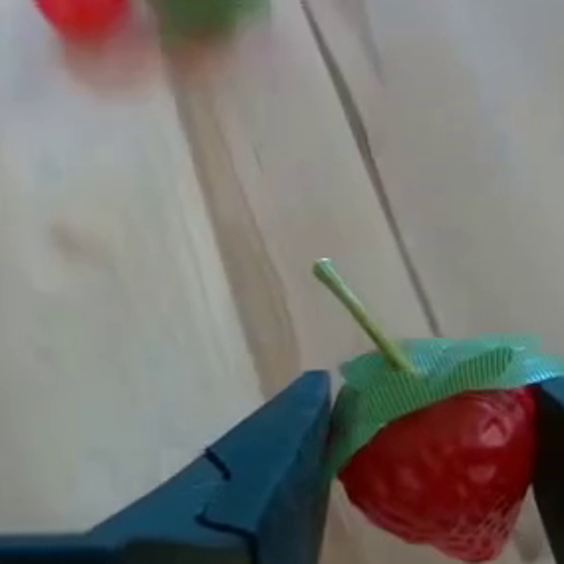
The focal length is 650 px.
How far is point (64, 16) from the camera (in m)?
0.163
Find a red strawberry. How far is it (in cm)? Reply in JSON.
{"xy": [437, 475], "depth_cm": 8.8}
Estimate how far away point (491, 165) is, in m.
0.180
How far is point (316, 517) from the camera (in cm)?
8.6
